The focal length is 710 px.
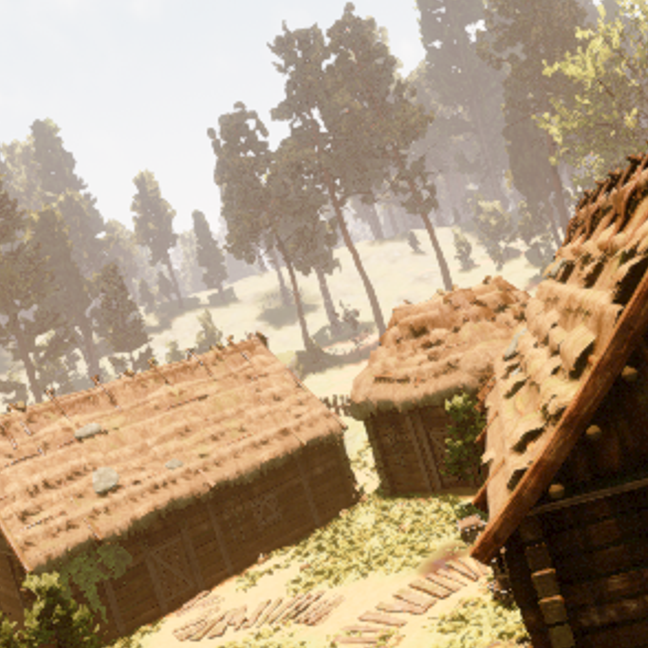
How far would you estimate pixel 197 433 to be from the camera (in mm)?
27545

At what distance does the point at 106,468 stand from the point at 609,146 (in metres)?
50.8

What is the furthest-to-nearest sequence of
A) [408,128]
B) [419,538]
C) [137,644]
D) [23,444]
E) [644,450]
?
[408,128]
[23,444]
[137,644]
[419,538]
[644,450]

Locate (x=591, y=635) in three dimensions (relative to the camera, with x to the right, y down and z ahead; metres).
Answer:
(3.69, 4.26, 9.31)

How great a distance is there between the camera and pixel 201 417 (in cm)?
2821

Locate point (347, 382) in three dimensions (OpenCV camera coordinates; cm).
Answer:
(232, 497, 6053)

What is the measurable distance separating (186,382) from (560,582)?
22.0 m

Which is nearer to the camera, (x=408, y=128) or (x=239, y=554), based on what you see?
(x=239, y=554)

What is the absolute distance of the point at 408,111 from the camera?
7357cm

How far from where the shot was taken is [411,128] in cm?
7394

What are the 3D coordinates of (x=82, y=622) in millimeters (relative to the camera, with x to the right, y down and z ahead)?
(-5632, 7146, 17880)

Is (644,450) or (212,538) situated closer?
(644,450)

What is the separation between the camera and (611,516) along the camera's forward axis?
9.14m

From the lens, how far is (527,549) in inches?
362

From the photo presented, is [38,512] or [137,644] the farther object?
[38,512]

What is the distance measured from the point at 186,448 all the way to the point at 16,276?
53031 millimetres

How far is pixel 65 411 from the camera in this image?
88.8 feet

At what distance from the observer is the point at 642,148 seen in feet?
183

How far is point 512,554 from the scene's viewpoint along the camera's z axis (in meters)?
9.50

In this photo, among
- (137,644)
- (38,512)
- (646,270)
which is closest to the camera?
(646,270)

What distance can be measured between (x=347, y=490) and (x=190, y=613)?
8.42m

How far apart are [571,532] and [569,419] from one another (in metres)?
1.61

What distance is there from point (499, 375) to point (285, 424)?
12.7 m
